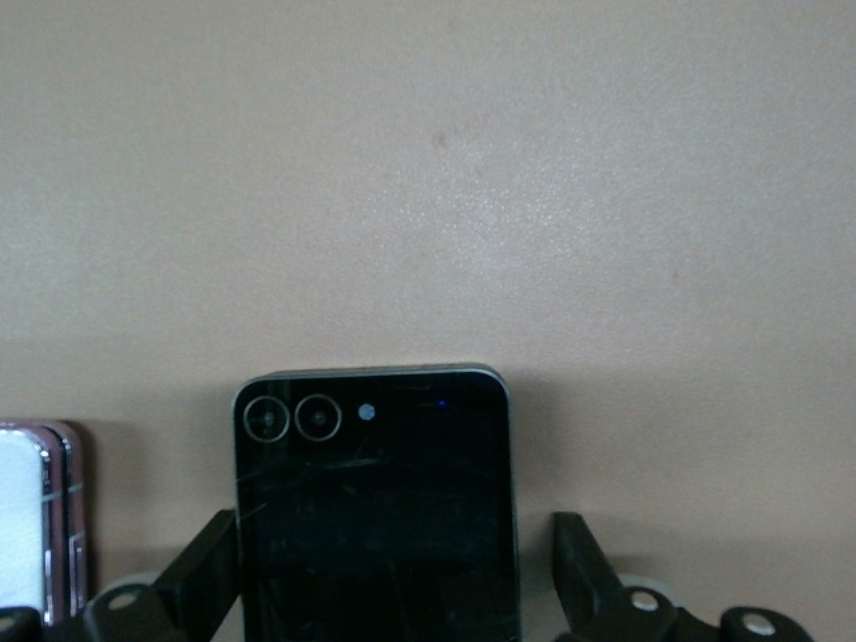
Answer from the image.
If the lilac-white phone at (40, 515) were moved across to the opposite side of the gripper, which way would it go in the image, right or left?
Right.
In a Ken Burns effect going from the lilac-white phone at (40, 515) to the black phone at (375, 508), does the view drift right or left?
Right.
